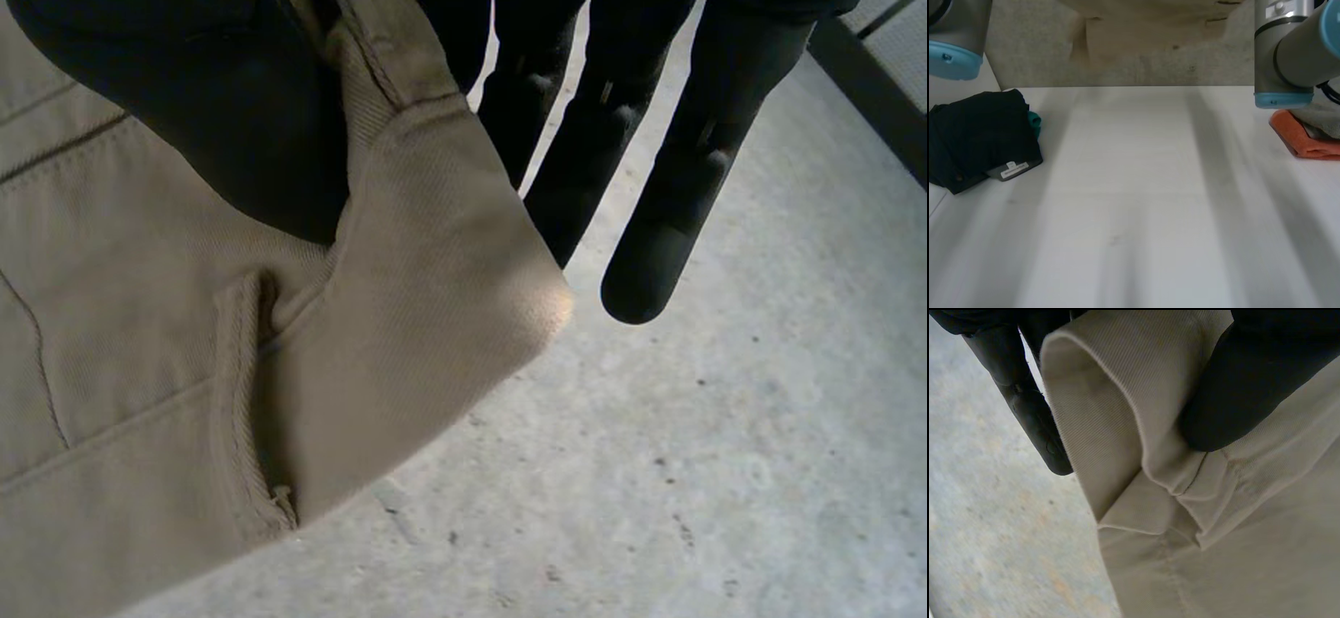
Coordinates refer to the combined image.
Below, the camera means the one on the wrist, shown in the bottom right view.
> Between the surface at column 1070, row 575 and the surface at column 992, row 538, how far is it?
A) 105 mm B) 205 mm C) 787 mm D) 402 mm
B
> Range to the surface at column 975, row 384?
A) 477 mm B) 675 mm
B
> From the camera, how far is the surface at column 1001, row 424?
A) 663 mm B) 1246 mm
A
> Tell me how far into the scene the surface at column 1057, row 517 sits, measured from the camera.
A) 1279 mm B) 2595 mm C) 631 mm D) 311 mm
C
